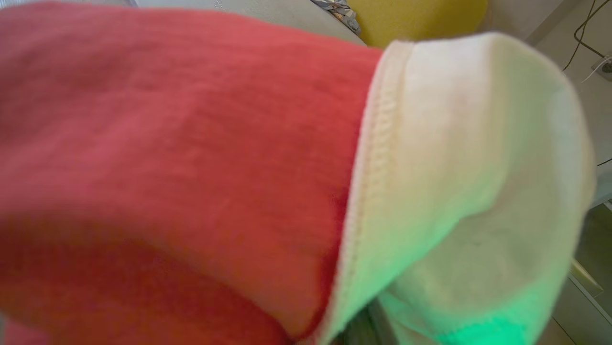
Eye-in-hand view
### Could you tell me how far apart point [325, 27] and point [568, 60] really are?
Around 834 millimetres.

### What's the distance between point [410, 17] and point [401, 35]?
roughly 57 millimetres

### what depth is point [401, 35] at
Depth: 764 millimetres.

### Length of the straight line joining point [446, 32] and point [560, 12]?
I get 351 millimetres.

### How far off is point [452, 21] from whoever took this picture?
Maybe 691 millimetres.

### Can you see whether point [325, 27] or point [410, 17] is farther from the camera?
That would be point [410, 17].

